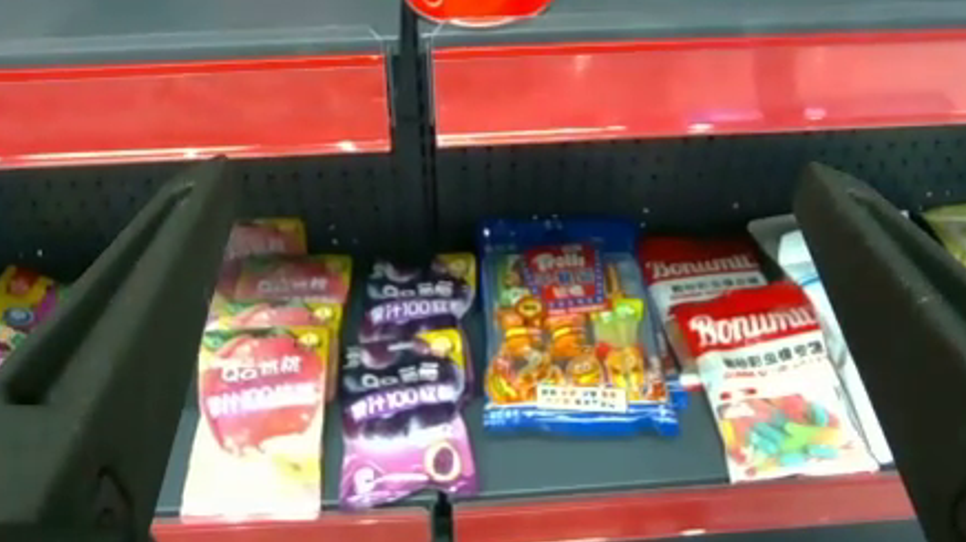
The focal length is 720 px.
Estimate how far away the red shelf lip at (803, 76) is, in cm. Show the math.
True size ~ 3.8 cm
Edges: (802, 36), (806, 129)
Size in pixels = sqrt((806 - 802)**2 + (129 - 36)**2) = 93 px
Distance = focal length * true size / size in pixels = 720 * 3.8 / 93 = 29.4 cm
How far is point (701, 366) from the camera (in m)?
0.64
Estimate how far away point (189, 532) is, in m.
0.56
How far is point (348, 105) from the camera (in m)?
0.29
